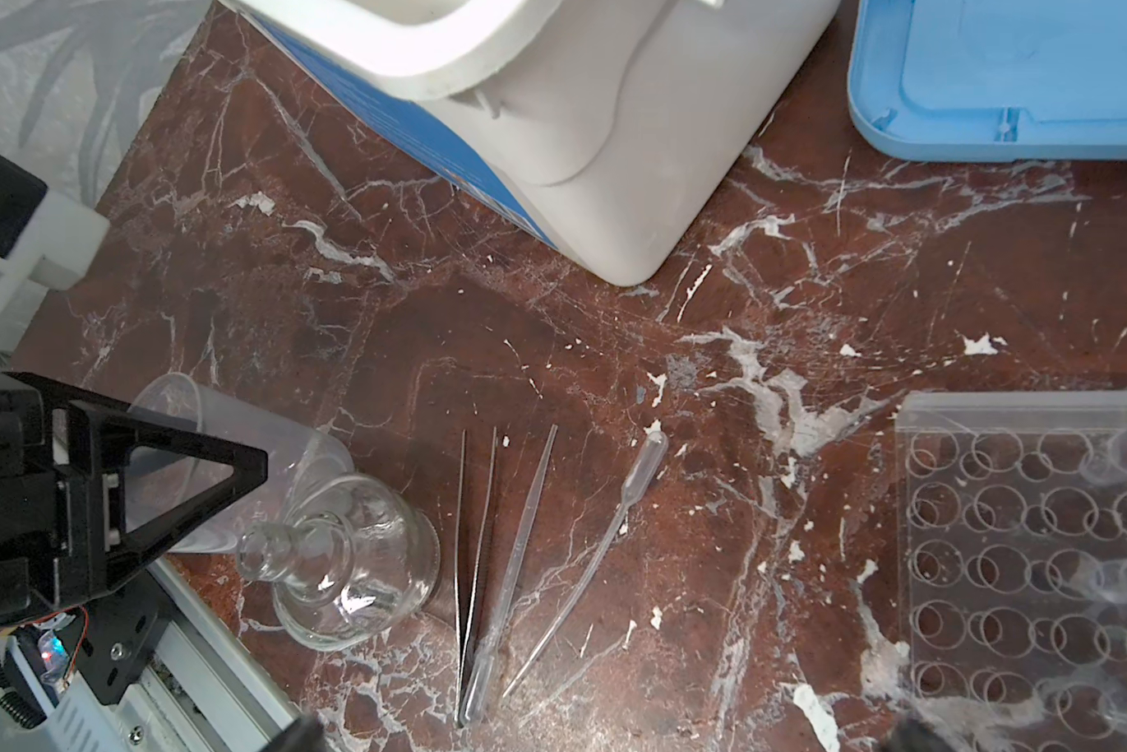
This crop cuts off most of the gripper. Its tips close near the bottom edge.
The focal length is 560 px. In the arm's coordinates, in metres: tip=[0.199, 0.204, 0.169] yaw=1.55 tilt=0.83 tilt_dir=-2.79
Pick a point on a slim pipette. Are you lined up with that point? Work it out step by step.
Slim pipette: pixel (518, 562)
Going straight down, the gripper lands at: (732, 657)
Gap right in the image ≈ -0.103 m
Gap up in the image ≈ 0.040 m
Image right, in the arm's axes = (cos(yaw), sin(yaw)) = (cos(1.55), sin(1.55)) = (0.021, 1.000)
Image up, in the arm's axes = (-sin(yaw), cos(yaw)) = (-1.000, 0.021)
Move = gap right × image right + gap up × image up = -0.103 × (0.021, 1.000) + 0.040 × (-1.000, 0.021) = (-0.042, -0.102) m
Goal = tip + move = (0.199, 0.204) + (-0.042, -0.102) = (0.157, 0.102) m
Distance to move = √((-0.042)² + (-0.102)²) = 0.110 m
Lined up (within 0.02 m)? 0.110 ≥ 0.02, so no
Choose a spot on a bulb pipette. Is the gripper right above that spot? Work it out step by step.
Bulb pipette: pixel (640, 473)
Going straight down, the gripper lands at: (732, 657)
Gap right in the image ≈ -0.038 m
Gap up in the image ≈ 0.077 m
Image right, in the arm's axes = (cos(yaw), sin(yaw)) = (cos(1.55), sin(1.55)) = (0.021, 1.000)
Image up, in the arm's axes = (-sin(yaw), cos(yaw)) = (-1.000, 0.021)
Move = gap right × image right + gap up × image up = -0.038 × (0.021, 1.000) + 0.077 × (-1.000, 0.021) = (-0.078, -0.036) m
Goal = tip + move = (0.199, 0.204) + (-0.078, -0.036) = (0.121, 0.168) m
Distance to move = √((-0.078)² + (-0.036)²) = 0.086 m
Lined up (within 0.02 m)? 0.086 ≥ 0.02, so no
